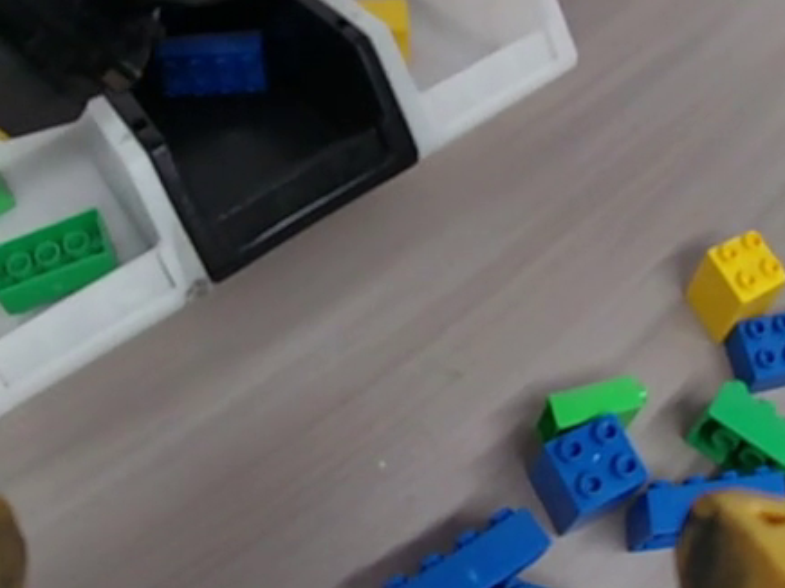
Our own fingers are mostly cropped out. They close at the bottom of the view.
planar TCP move to the blue lego located at (491, 554) (millimetres; use signs: + is left and up) = (-55, -149)
the yellow brick located at (738, 284) left-right offset relative to the gripper (millimetres; positive means left) = -180
the green brick located at (618, 397) lateral position vs fingertips (millimetres; use signs: + is left) = -113
